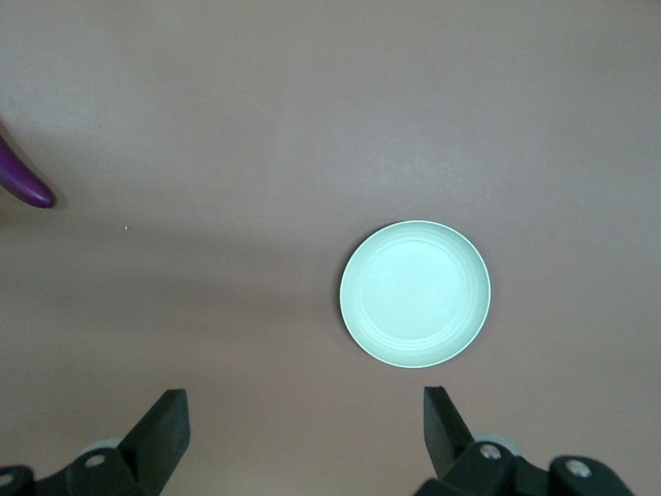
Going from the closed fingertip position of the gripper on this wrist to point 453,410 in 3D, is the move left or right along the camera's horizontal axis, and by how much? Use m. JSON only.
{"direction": "right", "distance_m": 0.050}

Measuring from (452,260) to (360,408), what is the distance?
0.275 meters

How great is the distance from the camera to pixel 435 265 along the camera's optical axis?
1.983 feet

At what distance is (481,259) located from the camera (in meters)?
0.588

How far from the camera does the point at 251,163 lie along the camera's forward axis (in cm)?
59.0

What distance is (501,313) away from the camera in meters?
0.615

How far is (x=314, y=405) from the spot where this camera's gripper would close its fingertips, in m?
0.510

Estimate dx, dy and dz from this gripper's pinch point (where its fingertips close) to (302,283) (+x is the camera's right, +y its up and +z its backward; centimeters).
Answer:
(-3.6, 0.8, -44.9)

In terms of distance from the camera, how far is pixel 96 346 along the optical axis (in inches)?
24.71

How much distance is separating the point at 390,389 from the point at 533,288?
0.885 feet

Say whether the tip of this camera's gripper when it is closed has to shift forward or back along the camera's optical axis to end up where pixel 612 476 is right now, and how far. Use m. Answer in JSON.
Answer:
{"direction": "back", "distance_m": 0.070}

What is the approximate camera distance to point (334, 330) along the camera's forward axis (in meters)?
0.621

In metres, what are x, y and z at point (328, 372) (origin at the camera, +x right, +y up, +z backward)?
(-0.006, -0.194, -0.630)

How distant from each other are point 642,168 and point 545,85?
19.2 cm

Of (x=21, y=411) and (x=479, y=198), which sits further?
(x=21, y=411)

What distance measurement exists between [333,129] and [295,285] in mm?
239

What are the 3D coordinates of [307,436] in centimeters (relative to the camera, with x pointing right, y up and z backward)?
(-4.1, -30.2, -64.3)

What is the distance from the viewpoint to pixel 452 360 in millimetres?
625

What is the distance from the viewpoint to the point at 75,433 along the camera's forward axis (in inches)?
25.43

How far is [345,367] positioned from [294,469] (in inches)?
7.67

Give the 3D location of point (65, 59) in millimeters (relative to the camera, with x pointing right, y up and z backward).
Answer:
(-387, 276, -573)

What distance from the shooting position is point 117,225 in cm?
60.4

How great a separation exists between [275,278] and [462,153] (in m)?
0.335

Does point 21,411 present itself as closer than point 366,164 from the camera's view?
No
